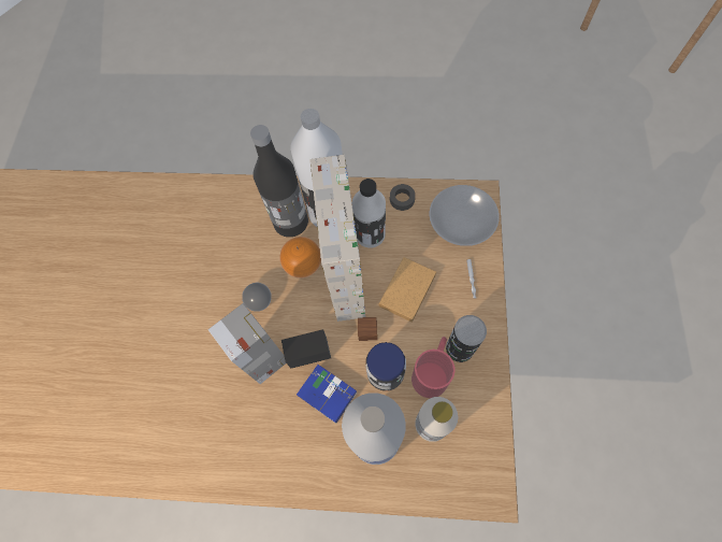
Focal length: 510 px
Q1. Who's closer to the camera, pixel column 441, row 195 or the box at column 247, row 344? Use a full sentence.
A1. Comparing pixel column 441, row 195 with the box at column 247, row 344, the nearer to the camera is the box at column 247, row 344.

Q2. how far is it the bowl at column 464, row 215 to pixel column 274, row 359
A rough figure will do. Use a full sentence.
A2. distance from the bowl at column 464, row 215 to pixel column 274, row 359 is roughly 49 cm

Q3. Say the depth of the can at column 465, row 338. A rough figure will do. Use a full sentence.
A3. Seen from the camera, the can at column 465, row 338 lies at a depth of 84 cm.

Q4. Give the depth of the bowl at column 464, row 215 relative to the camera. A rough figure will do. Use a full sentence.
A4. The depth of the bowl at column 464, row 215 is 108 cm.

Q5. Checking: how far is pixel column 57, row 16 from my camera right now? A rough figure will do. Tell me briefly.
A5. The scene depth at pixel column 57, row 16 is 224 cm.

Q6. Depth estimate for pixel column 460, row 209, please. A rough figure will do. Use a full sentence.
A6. From where the picture was taken, pixel column 460, row 209 is about 108 cm away.

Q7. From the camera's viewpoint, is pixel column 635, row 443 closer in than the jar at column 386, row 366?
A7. No

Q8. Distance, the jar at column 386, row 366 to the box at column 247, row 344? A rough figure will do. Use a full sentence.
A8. Taking depth into account, the jar at column 386, row 366 and the box at column 247, row 344 are 24 cm apart.

